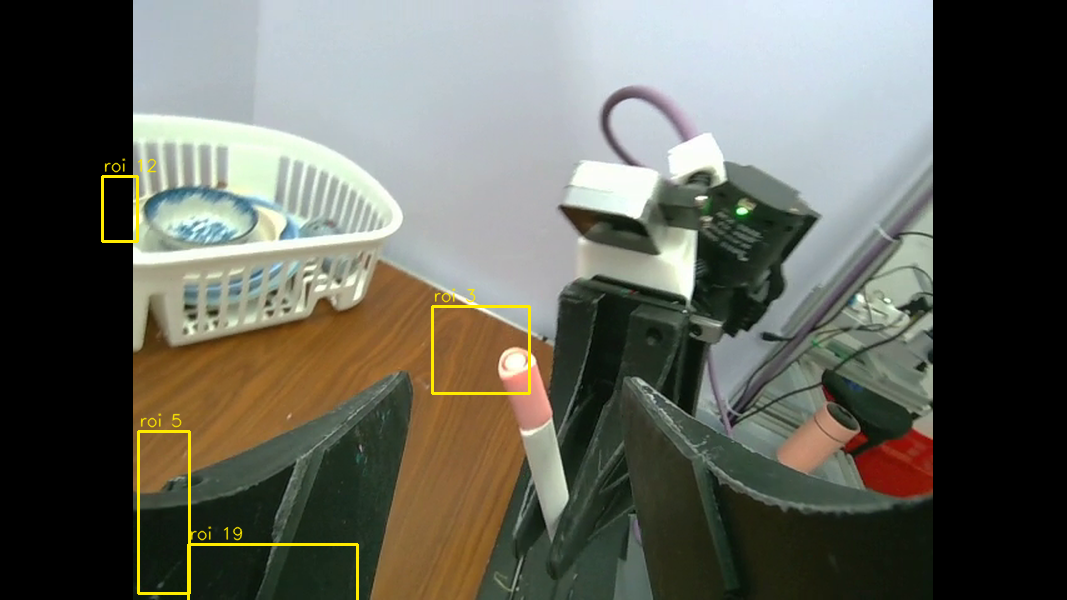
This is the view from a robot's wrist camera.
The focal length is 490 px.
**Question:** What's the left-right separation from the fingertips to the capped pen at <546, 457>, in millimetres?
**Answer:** right 10

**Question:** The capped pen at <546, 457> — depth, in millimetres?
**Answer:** 188

